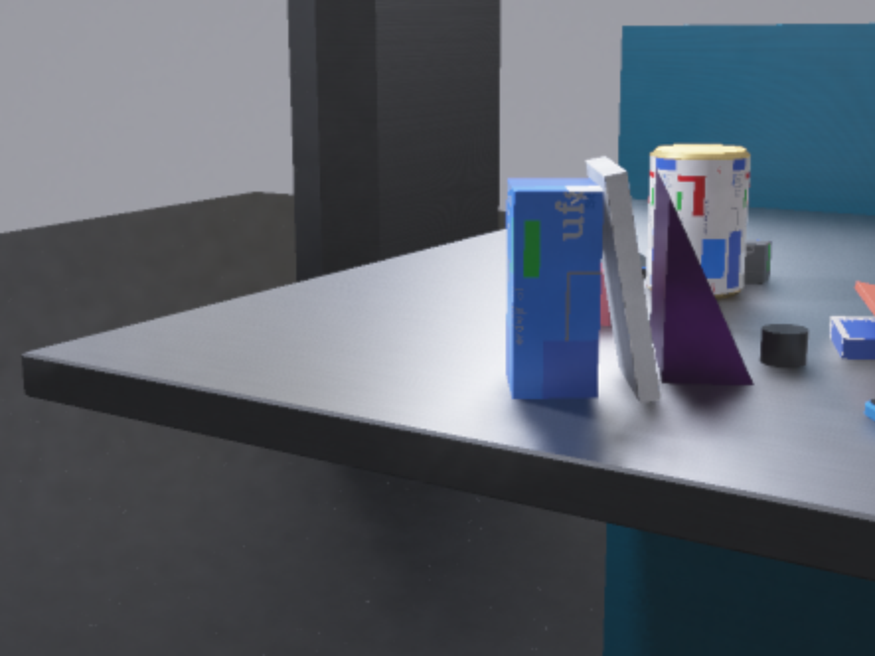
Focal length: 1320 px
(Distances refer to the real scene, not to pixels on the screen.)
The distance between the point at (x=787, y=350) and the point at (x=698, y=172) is 8.6 in.
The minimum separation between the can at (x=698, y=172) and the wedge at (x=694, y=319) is 3.6 in.
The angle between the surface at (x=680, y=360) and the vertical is 0 deg.
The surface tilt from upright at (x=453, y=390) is 90 deg.
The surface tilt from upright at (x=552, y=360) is 0 deg.
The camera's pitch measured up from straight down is 77 deg.
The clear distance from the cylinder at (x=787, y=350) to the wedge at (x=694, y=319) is 0.4 in.
